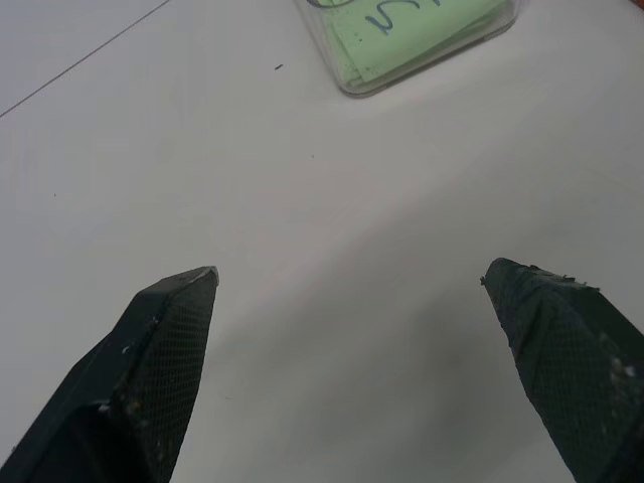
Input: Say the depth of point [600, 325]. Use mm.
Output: 65
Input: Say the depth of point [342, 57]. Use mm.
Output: 189
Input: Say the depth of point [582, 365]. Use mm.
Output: 66
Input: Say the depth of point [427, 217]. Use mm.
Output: 156
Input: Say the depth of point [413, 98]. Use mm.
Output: 180
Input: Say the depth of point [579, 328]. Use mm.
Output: 67
